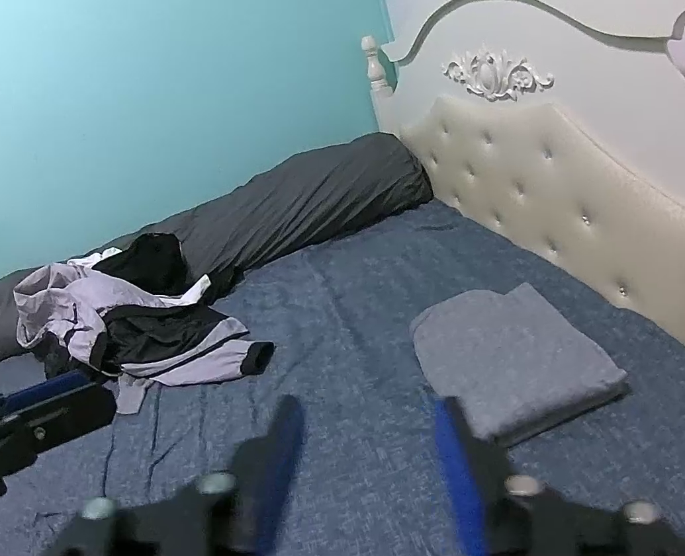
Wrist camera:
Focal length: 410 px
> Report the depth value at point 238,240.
around 1.117 meters
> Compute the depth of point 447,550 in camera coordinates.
around 0.351 meters
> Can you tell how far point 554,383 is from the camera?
around 0.430 meters
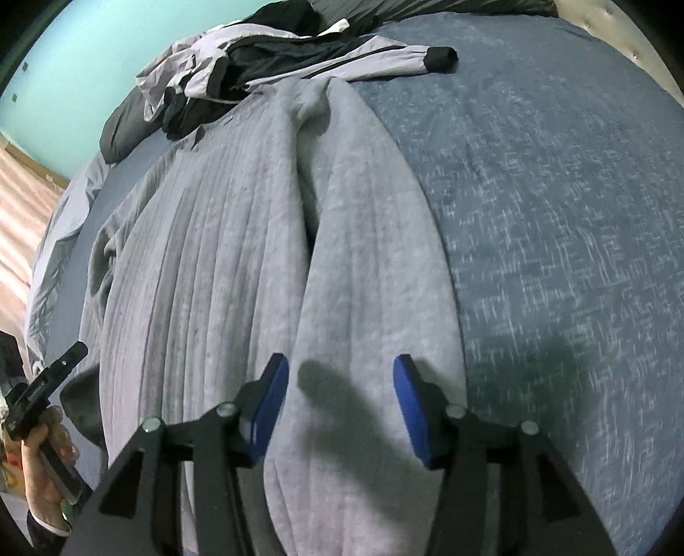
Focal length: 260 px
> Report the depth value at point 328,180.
around 0.204 meters
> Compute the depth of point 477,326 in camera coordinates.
around 0.147 meters
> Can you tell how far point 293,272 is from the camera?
around 0.179 meters
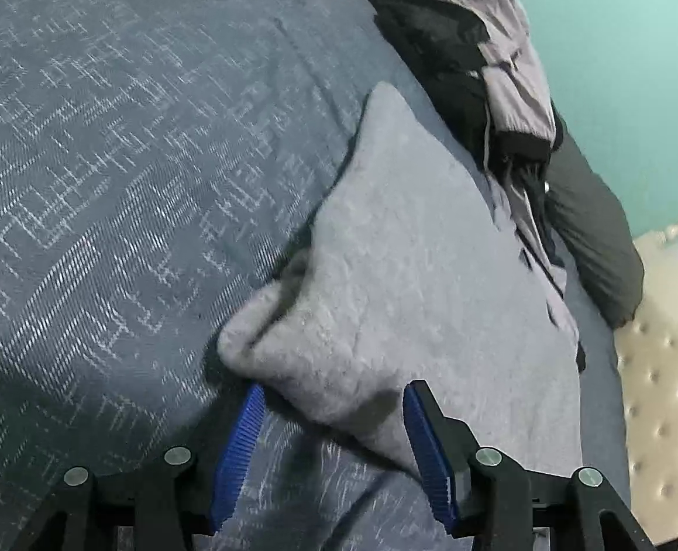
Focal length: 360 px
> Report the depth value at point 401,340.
around 0.147 meters
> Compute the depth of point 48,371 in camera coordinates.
around 0.079 meters
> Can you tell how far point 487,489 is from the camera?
around 0.063 meters
